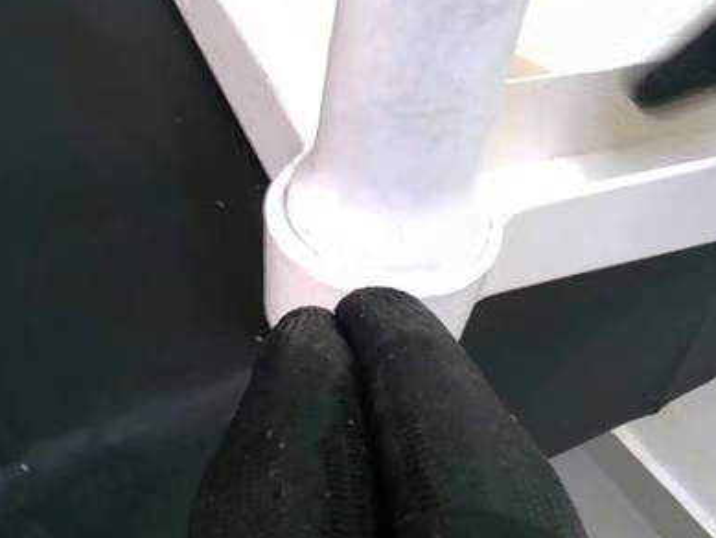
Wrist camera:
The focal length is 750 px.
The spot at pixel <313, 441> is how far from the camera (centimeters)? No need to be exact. about 7 centimeters
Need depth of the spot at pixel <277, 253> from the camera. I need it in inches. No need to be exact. about 8 inches
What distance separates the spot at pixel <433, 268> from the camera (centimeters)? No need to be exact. about 19 centimeters
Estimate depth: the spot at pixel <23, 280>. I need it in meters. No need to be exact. about 0.23 meters
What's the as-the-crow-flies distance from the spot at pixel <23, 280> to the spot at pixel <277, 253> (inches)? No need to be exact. about 4 inches
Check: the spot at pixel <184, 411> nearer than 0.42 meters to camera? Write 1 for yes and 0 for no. 1
